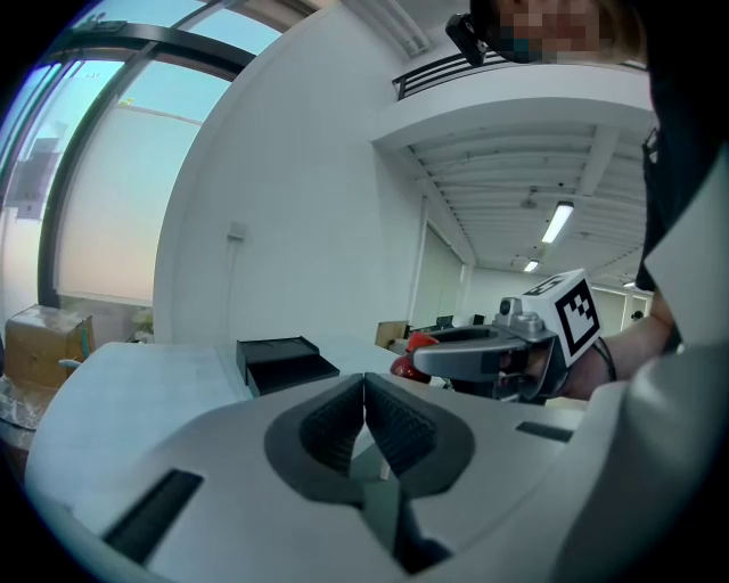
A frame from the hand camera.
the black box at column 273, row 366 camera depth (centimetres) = 45.0
